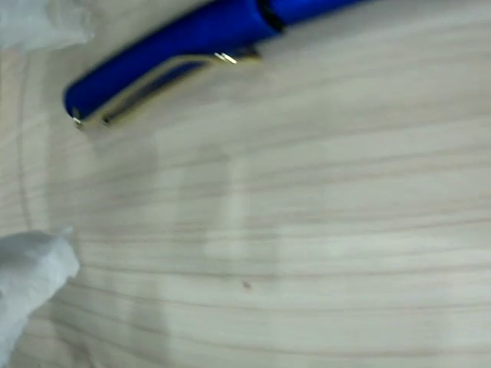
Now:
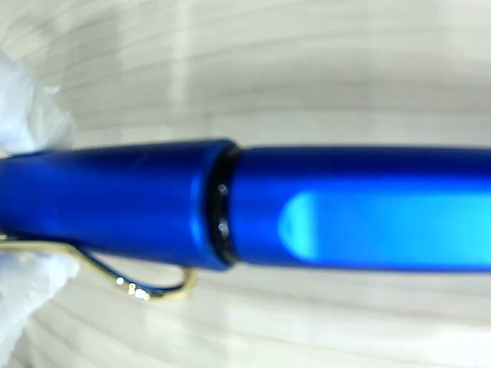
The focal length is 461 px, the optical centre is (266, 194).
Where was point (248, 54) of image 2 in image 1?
[229, 247]
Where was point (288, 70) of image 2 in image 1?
[266, 264]
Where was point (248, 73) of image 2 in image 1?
[233, 264]
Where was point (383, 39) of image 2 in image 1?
[342, 241]
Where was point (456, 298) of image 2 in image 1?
out of view
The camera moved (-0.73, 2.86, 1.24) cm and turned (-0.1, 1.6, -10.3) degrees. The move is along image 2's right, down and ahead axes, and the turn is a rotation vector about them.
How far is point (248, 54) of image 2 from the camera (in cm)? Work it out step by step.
Match in image 1: (229, 247)
Lens distortion: too large to triangulate
Depth ≈ 6.6 cm
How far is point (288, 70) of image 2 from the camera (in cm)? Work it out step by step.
Match in image 1: (266, 264)
Lens distortion: small
With the camera's turn undone = (266, 264) rotated by (0.1, -1.6, 10.3) degrees = (241, 261)
Shift in y = 261 − 70 = 191 px
Pixels from centre = 261 − 194 = 67 px
Depth = (focal length × move down − pixels from centre × move ahead) / shift = (461 × 2.86 − 67 × 1.24) / 191 = (1318.46 − 83.08) / 191 = 1235.38 / 191 = 6.5 cm
